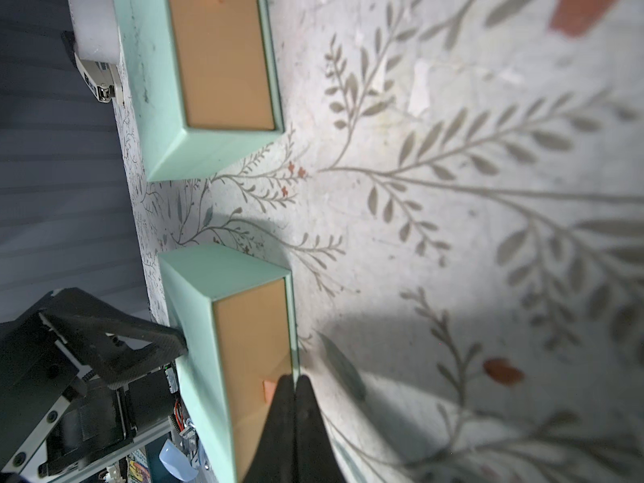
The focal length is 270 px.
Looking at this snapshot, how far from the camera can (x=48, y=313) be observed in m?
0.130

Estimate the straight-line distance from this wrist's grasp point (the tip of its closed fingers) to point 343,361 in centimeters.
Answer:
1.8

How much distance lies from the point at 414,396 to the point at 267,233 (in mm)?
80

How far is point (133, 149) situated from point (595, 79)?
489 millimetres

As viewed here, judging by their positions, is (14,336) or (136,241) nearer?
(14,336)

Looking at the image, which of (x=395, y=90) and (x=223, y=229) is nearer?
(x=395, y=90)

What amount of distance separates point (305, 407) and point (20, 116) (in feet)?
2.467

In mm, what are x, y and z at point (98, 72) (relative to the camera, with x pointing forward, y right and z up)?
(364, -329, 231)

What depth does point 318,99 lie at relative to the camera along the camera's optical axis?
8.3 centimetres

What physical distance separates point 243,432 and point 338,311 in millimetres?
61

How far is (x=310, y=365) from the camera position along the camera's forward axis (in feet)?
0.375

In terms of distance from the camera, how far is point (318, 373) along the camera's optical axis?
0.110 m

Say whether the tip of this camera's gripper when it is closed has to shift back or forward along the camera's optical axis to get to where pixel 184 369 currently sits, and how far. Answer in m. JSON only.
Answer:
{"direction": "forward", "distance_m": 0.061}

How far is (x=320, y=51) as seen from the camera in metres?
0.080

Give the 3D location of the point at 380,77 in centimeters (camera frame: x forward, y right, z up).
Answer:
(6.7, 1.4, 3.7)

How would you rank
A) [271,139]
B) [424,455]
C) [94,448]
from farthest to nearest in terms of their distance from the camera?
1. [94,448]
2. [271,139]
3. [424,455]

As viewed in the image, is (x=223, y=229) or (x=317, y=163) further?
(x=223, y=229)

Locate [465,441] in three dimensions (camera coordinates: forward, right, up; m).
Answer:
(0.068, 0.033, -0.044)

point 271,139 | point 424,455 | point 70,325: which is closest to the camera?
point 424,455

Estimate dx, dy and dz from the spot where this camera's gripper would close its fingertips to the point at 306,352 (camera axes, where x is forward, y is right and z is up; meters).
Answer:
(0.019, 0.001, 0.006)

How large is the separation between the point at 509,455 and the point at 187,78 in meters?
0.119

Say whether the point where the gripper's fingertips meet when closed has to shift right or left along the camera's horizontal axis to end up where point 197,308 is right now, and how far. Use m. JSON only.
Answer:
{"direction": "left", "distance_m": 0.041}

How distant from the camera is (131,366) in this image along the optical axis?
150 millimetres

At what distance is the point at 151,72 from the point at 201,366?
0.371 feet

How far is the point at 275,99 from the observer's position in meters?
0.097

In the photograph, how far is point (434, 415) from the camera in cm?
7.3

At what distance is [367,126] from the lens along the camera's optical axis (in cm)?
7.2
